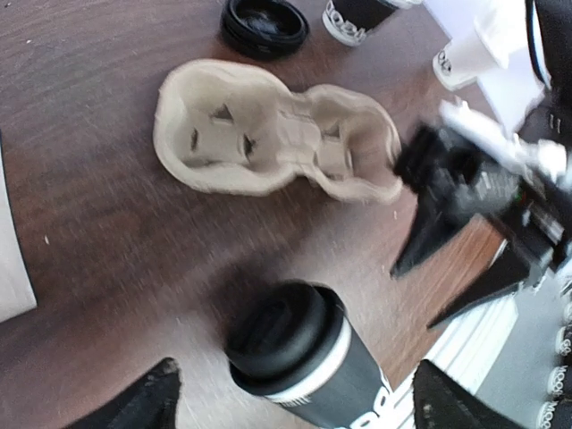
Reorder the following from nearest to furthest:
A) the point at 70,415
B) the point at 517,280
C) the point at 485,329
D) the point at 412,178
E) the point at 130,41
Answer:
1. the point at 412,178
2. the point at 517,280
3. the point at 70,415
4. the point at 130,41
5. the point at 485,329

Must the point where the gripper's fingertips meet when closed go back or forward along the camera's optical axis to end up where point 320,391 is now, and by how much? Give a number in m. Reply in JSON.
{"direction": "forward", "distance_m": 0.063}

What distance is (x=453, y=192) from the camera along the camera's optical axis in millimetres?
82

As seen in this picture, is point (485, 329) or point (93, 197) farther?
point (485, 329)

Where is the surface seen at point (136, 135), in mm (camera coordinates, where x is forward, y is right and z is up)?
(212, -127, 71)

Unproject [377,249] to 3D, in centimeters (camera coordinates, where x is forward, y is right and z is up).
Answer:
(29.1, 8.3, -2.6)

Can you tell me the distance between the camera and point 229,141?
0.242 m

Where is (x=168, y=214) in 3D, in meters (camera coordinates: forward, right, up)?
(0.214, -0.095, 0.006)

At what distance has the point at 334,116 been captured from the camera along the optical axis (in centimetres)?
25.8

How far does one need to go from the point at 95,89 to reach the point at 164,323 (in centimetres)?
20.2

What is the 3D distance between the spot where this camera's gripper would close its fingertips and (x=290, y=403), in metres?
0.084

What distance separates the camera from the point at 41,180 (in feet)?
0.569

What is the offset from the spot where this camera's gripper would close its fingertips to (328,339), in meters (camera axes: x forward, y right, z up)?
(0.063, 0.018, -0.010)

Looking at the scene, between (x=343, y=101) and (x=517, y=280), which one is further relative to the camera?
(x=343, y=101)

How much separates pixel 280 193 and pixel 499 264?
180mm

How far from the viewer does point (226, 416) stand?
0.200 m

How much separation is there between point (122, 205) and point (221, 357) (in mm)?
136

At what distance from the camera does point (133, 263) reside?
0.196 m

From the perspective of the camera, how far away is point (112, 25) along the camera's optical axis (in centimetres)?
21.5

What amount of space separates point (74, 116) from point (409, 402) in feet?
1.395

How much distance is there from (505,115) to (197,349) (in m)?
0.715

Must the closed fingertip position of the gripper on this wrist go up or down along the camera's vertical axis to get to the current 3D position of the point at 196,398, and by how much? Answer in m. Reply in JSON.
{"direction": "down", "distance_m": 0.080}

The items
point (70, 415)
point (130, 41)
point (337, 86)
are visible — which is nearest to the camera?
point (70, 415)

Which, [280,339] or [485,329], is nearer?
[280,339]

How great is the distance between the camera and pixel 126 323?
185 mm

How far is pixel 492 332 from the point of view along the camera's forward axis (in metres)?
0.357

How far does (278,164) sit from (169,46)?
169 millimetres
